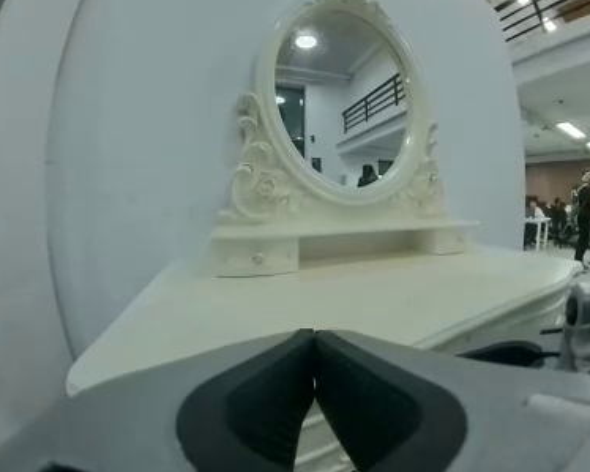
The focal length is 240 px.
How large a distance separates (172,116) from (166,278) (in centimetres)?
38.7

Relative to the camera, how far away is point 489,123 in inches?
30.49

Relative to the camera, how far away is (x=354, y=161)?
2.125 ft

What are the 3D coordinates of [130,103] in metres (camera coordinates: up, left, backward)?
(0.322, 0.418, -0.480)

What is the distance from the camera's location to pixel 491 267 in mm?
460

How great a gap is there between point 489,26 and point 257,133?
140.4 centimetres

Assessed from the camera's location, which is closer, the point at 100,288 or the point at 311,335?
the point at 311,335

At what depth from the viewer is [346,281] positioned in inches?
17.29

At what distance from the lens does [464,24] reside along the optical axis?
0.686 meters

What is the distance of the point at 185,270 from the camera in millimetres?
499

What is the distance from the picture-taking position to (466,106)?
2.371 ft

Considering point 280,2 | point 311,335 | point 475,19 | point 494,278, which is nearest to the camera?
point 311,335

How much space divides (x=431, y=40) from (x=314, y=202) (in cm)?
79.9

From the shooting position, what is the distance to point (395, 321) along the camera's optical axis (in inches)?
11.28

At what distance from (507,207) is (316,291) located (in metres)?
1.066

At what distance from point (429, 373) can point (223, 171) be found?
58.2 centimetres

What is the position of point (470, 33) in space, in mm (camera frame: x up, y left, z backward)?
(918, -800, -702)

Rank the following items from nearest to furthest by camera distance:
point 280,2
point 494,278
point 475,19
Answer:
point 494,278 → point 280,2 → point 475,19

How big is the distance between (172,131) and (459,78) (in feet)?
3.407

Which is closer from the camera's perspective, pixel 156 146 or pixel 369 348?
pixel 369 348

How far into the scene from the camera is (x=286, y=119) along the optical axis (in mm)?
579

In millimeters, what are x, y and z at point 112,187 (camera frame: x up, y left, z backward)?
(113, 451, -505)
